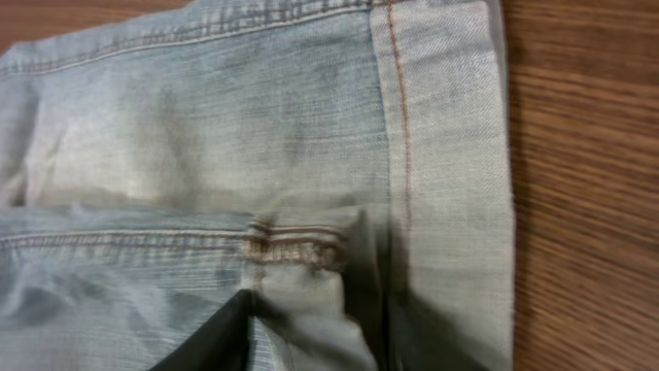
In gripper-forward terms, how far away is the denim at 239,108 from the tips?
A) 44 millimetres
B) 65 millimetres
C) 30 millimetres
B
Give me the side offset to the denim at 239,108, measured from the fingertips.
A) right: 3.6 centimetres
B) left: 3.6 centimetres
B
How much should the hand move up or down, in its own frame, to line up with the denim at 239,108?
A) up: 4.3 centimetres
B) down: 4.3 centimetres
A
